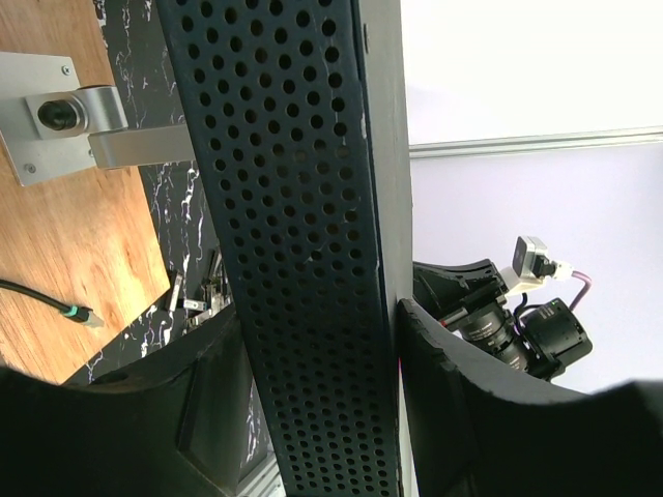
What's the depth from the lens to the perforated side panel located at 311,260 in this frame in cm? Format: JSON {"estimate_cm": 10.1}
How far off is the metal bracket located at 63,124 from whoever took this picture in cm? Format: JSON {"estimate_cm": 32.1}
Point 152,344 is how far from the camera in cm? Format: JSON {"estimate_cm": 50.5}
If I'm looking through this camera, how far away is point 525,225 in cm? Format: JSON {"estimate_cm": 96.4}
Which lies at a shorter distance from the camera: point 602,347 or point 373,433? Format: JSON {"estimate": "point 373,433"}
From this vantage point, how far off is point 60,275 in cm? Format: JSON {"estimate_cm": 35.5}
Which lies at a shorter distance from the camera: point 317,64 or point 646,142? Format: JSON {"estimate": "point 317,64"}
